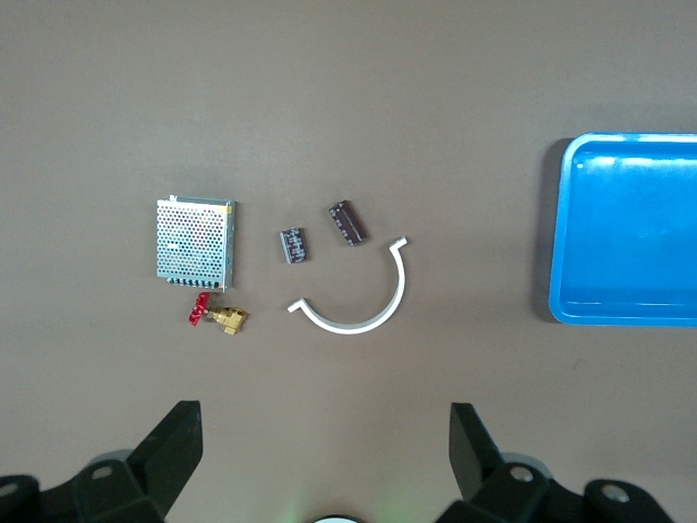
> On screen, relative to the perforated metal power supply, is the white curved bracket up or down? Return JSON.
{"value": "down"}
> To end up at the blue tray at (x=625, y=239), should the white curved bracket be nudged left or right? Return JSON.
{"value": "right"}
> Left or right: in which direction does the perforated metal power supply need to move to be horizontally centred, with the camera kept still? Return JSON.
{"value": "right"}
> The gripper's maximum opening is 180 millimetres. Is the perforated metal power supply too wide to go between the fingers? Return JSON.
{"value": false}
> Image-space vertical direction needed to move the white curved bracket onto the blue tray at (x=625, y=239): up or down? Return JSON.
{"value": "up"}
